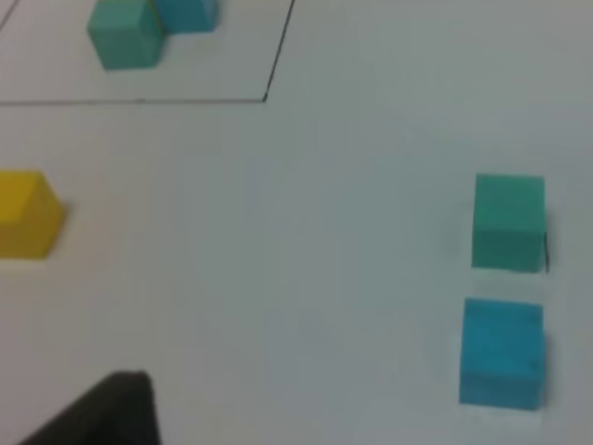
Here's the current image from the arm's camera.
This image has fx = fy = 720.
If the robot picked up the blue cube near column 503, row 341, it would carry it to the yellow cube near column 29, row 215 by moving it to the left in the frame.
In this picture, the teal-green cube near column 509, row 203 is positioned, with respect to the yellow cube near column 29, row 215, to the right.
Along the image's vertical axis, the blue cube near column 503, row 341 is displaced from the yellow cube near column 29, row 215 in this direction: down.
Vertical direction in the photo, the blue cube near column 503, row 341 to the teal-green cube near column 509, row 203: up.
